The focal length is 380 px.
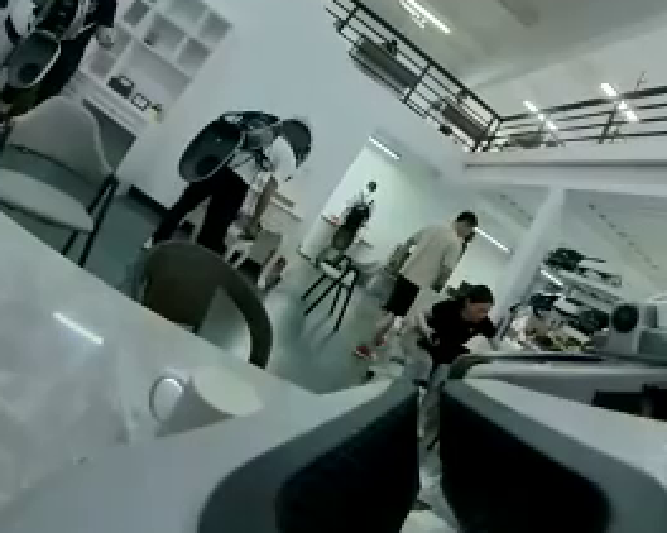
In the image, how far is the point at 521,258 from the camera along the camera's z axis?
133.59 inches

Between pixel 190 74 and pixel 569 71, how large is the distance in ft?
16.374

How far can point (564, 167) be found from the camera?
11.625 ft

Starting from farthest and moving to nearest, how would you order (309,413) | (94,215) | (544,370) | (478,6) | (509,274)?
1. (478,6)
2. (509,274)
3. (94,215)
4. (544,370)
5. (309,413)

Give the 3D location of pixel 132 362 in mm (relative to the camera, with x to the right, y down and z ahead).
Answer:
(-271, 133, 517)

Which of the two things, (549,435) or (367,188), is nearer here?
(549,435)

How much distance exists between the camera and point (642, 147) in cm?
257.5

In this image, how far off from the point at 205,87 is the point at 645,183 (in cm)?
411.3

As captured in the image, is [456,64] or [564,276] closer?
[564,276]

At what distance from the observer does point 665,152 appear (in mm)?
2310

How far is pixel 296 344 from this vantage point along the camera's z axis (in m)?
3.434

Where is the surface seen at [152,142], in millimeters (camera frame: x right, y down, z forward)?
(-1732, -1093, 3456)

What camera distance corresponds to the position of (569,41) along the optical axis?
429.3cm

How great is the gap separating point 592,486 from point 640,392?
11.4 cm

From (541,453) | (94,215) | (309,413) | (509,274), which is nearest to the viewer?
(541,453)

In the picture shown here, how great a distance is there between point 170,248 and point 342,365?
8.188ft

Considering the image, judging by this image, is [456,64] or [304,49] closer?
[304,49]

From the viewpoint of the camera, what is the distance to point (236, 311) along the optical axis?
1.454 metres

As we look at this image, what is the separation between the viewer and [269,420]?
0.090 meters

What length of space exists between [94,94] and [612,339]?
411.7 centimetres

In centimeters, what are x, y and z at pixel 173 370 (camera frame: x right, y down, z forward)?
(-23.1, 15.0, 55.8)

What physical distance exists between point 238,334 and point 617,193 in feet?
10.711

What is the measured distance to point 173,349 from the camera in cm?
60.3
